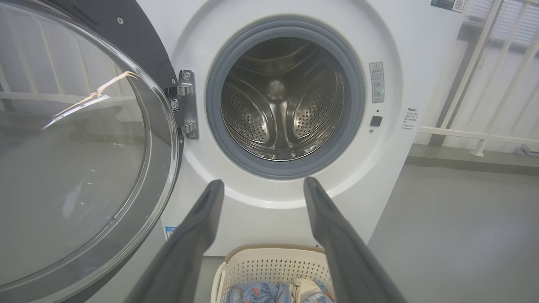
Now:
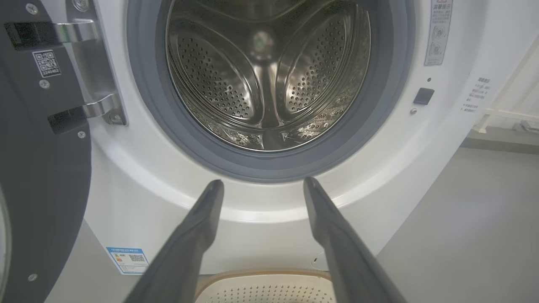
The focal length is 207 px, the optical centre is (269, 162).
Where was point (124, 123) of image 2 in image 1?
[197, 138]
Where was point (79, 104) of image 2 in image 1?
[182, 125]
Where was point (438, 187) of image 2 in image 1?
[432, 203]
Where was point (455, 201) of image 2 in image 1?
[448, 214]
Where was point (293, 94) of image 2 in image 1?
[299, 123]
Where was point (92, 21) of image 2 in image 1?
[191, 84]
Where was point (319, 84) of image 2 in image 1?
[319, 116]
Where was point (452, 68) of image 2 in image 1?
[391, 104]
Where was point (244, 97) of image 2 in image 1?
[262, 126]
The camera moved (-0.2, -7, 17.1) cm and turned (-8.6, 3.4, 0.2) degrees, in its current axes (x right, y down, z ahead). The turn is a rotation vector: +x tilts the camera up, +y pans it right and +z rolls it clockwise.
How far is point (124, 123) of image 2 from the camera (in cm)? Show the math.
Same point in image 1: (197, 138)
Lens distortion: small
Corrected for the turn = (197, 138) rotated by (8.6, -3.4, -0.2) degrees = (180, 105)
Disparity in x = 180 - 124 = 56 px
Pixels from centre = 180 - 269 = -89 px
Depth = (focal length * move right - pixels from centre * move ahead) / disparity = (207 * (-0.2) - (-89) * 17.1) / 56 = (-41.4 - (-1521.9)) / 56 = 1480.5 / 56 = 26.4 cm
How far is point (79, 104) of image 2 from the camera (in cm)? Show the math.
Same point in image 1: (182, 125)
Lens distortion: too large to triangulate
Estimated depth: about 19.7 cm
